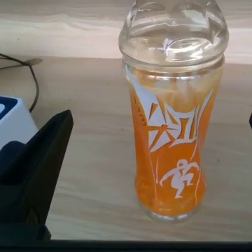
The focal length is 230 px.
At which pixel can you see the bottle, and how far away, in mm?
[172, 161], 162 mm

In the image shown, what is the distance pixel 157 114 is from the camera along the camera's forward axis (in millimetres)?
139

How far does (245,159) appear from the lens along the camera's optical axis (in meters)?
0.26

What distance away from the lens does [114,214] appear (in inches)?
8.86

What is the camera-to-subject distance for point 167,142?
15.1 centimetres

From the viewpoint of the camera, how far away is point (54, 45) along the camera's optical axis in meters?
0.58

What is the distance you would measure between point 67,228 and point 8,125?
13.4 cm

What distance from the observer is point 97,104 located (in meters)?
0.38

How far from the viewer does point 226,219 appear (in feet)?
0.67

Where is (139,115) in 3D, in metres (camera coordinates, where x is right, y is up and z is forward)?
(0.009, 0.006, 0.149)

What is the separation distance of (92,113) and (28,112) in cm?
9.5

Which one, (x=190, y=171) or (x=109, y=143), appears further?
(x=109, y=143)

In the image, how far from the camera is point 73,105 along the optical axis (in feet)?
1.27

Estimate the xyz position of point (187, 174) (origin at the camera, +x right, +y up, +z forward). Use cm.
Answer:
(4.8, -3.8, 17.3)

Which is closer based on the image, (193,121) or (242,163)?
(193,121)

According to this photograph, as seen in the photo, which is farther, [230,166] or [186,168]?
[230,166]

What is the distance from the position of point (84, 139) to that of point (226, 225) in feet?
0.66

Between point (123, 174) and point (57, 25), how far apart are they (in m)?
0.43
